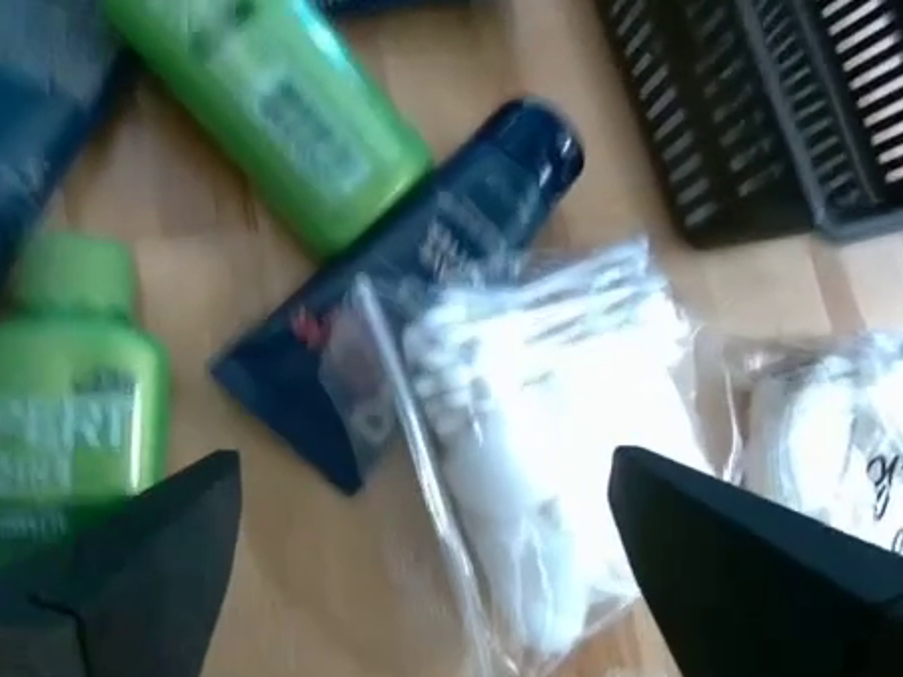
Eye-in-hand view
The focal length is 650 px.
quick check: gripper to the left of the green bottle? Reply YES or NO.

NO

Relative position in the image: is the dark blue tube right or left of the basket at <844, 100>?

Left

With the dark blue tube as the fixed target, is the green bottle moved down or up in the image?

Up

